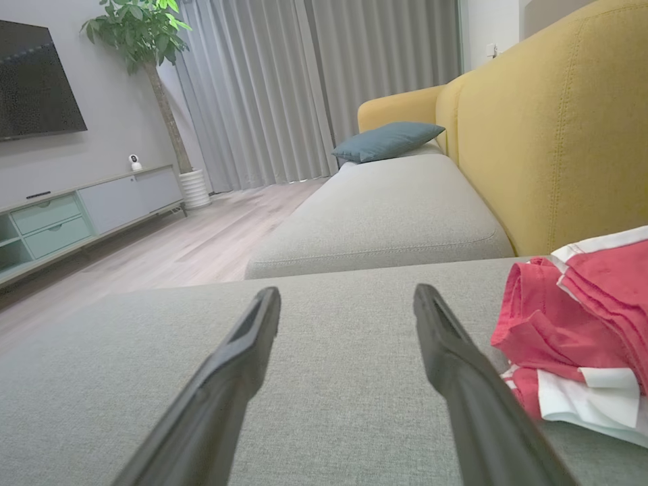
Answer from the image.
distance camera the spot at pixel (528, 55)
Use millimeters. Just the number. 565
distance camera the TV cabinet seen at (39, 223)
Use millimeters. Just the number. 2035
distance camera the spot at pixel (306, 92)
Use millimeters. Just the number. 3745
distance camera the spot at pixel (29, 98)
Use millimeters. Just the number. 2299
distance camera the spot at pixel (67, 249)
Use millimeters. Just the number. 2165
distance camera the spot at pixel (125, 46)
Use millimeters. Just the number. 3086
